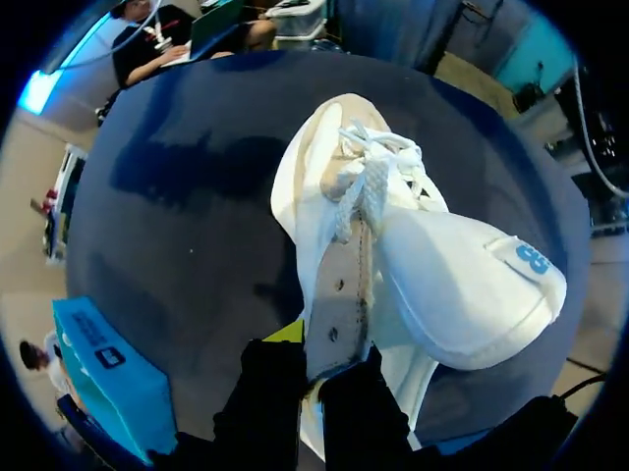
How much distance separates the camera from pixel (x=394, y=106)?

0.240 metres.

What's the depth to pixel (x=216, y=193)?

0.257 metres.

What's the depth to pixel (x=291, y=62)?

0.266 metres.

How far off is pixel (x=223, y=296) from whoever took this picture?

0.245 metres.

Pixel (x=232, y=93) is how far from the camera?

0.273 metres.

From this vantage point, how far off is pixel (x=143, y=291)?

0.261 metres.

